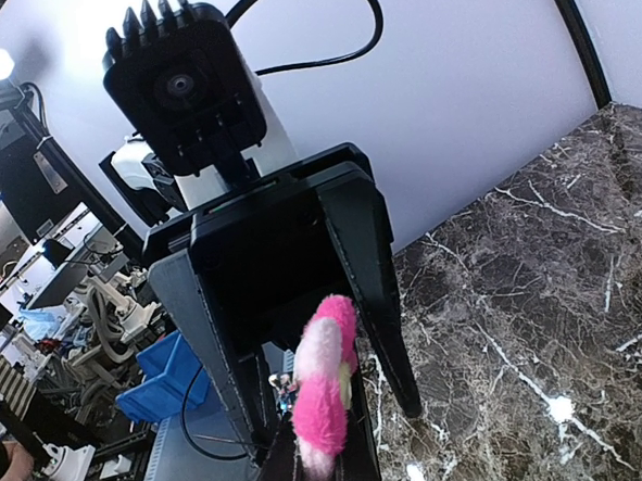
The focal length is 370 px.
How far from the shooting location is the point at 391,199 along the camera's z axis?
2.288 ft

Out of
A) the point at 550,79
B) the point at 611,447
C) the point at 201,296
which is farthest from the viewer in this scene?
the point at 550,79

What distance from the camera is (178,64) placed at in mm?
85

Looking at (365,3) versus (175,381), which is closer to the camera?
(365,3)

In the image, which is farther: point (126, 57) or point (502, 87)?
point (502, 87)

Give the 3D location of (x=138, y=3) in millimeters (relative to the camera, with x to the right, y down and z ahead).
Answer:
(-318, -413, 504)

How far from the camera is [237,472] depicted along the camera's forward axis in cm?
49.5

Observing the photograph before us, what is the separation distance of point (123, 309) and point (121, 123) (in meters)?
0.867

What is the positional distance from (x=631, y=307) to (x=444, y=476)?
0.914 feet

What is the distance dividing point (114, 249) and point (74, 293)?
191.9 cm

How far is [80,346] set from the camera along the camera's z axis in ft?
6.986

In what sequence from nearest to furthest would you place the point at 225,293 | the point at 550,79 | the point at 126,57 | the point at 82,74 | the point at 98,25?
the point at 126,57
the point at 225,293
the point at 98,25
the point at 82,74
the point at 550,79

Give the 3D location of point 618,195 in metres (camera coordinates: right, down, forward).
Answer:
(0.442, -0.065, 0.428)

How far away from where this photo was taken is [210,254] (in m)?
0.140

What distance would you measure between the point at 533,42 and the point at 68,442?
11.245 ft

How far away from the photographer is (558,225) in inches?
18.85

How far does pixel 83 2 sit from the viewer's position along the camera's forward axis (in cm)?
48.8

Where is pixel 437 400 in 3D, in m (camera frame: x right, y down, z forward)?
(0.141, 0.193, 0.408)

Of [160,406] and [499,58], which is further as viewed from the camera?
[160,406]

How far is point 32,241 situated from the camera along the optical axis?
2.187ft

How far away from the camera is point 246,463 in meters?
0.501

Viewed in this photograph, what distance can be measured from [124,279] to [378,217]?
51.74 inches

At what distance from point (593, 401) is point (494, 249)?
11.78 inches
